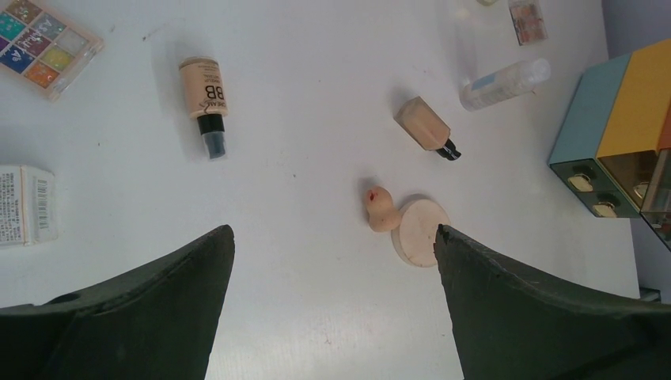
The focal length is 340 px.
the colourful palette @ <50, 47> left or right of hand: Left
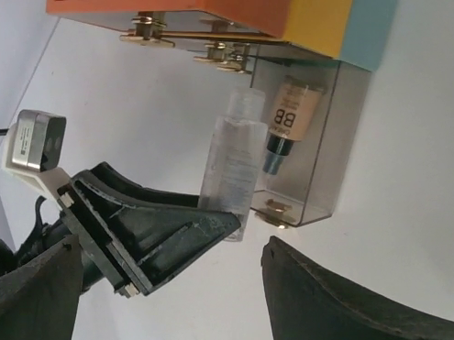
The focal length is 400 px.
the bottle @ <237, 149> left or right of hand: Right
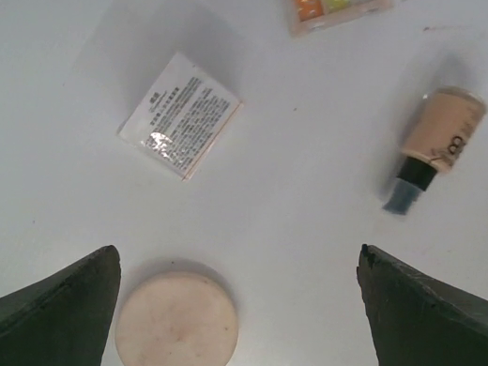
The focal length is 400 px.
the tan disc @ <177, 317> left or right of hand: Left
